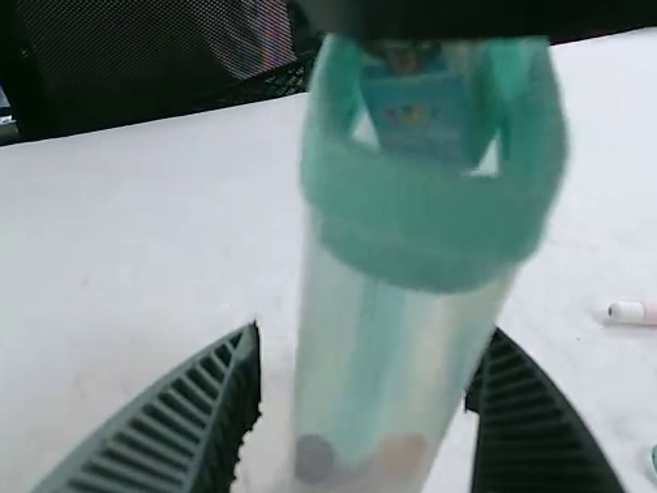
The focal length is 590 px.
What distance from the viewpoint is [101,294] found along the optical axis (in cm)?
33.8

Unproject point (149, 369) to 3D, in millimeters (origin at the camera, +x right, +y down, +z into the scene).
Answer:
(-92, 63, 299)

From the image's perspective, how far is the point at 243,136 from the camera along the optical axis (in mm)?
465

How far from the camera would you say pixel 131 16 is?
569 millimetres

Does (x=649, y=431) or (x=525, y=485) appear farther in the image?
(x=649, y=431)

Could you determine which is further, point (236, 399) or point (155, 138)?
point (155, 138)

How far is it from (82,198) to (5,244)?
2.31 inches

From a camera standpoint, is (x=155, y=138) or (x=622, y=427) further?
(x=155, y=138)

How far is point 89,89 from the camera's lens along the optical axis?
62.3 centimetres

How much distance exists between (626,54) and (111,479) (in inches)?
24.05

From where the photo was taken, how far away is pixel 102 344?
1.020ft

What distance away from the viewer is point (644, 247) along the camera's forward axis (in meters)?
0.363

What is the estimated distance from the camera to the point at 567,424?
9.1 cm

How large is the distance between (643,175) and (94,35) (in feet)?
1.660

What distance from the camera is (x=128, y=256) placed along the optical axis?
362 millimetres

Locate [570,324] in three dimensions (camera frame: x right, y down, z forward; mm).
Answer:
(126, 40, 319)

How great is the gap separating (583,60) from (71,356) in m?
0.505
